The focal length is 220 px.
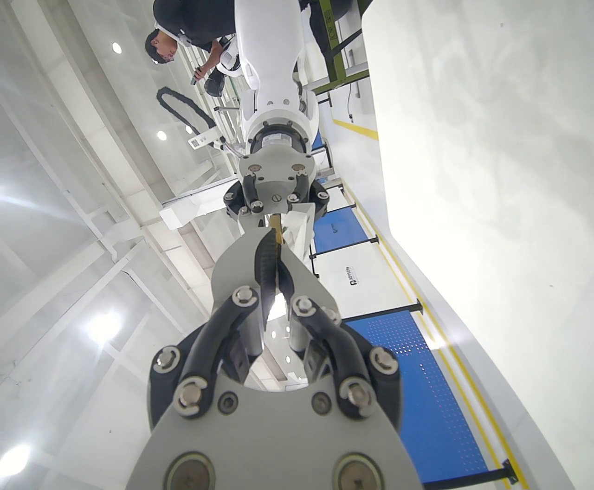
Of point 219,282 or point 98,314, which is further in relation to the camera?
point 98,314

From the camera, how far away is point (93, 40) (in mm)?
3312

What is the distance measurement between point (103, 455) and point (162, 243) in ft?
10.389

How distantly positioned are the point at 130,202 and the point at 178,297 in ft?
6.448

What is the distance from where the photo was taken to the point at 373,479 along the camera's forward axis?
4.3 cm

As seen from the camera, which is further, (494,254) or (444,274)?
(444,274)

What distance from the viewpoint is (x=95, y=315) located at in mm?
2845

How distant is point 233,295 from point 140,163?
5.131 meters

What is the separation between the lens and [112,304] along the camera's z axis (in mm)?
3078

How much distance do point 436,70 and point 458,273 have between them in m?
0.332

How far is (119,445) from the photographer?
275.9cm

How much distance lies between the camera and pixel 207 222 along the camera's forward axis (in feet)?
17.428

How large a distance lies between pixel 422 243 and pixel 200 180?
19.104 feet

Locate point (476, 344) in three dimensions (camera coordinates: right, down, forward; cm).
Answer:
(135.3, 66.3, 144.6)

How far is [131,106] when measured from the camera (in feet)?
13.455

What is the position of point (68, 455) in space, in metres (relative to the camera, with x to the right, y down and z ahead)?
(-2.435, 2.388, 2.171)

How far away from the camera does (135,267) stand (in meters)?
3.588

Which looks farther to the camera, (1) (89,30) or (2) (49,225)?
(1) (89,30)

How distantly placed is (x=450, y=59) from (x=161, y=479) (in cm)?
44.5

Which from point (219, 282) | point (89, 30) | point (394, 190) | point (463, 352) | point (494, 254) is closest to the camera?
point (219, 282)

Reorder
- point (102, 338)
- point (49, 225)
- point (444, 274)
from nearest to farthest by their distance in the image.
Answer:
point (444, 274), point (49, 225), point (102, 338)

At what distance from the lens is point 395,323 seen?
7.733 feet

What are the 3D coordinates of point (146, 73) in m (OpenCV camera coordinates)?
(-2.698, -3.515, 4.208)
